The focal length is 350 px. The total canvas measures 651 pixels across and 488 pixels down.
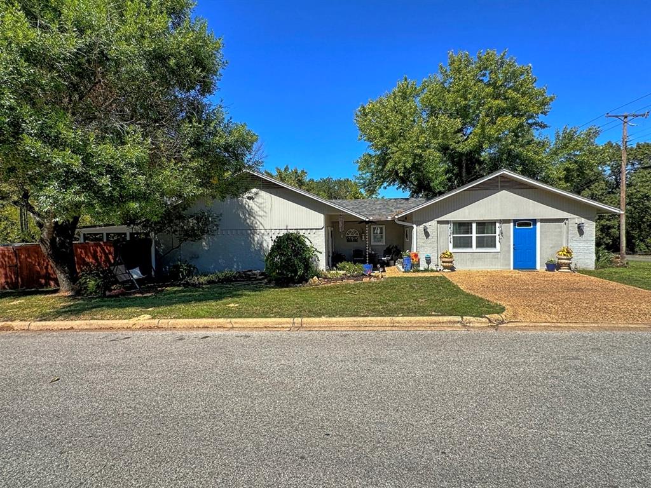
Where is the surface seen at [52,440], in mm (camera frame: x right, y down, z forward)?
(-2263, 1625, 2902)

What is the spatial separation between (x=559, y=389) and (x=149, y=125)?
9277mm

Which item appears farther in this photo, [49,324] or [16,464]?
[49,324]

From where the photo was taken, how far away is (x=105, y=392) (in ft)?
12.4

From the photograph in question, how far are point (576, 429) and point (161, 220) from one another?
12930mm

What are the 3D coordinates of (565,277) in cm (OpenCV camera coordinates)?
(828, 117, 1208)

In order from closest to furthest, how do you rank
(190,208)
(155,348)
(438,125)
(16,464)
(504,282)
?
(16,464) < (155,348) < (504,282) < (190,208) < (438,125)

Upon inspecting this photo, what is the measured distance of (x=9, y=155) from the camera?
6.44 metres

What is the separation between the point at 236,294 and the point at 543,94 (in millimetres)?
26762

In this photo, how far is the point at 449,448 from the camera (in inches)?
106

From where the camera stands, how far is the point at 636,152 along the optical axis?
3750 cm

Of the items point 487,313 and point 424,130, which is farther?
point 424,130

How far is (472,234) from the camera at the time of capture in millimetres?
15188

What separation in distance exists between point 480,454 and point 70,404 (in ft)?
12.5

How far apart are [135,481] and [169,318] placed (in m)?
4.72

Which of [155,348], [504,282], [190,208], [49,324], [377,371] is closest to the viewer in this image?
[377,371]

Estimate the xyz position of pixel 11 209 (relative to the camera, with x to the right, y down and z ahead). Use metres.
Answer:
(-19.69, -2.17, 21.94)

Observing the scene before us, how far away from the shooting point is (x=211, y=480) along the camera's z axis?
2.37 metres

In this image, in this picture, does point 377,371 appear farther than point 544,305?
No

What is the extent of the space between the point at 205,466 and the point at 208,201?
32.4 ft

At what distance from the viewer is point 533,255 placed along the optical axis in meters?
14.9

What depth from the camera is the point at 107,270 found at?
36.9 feet

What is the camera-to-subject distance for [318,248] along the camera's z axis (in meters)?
14.5
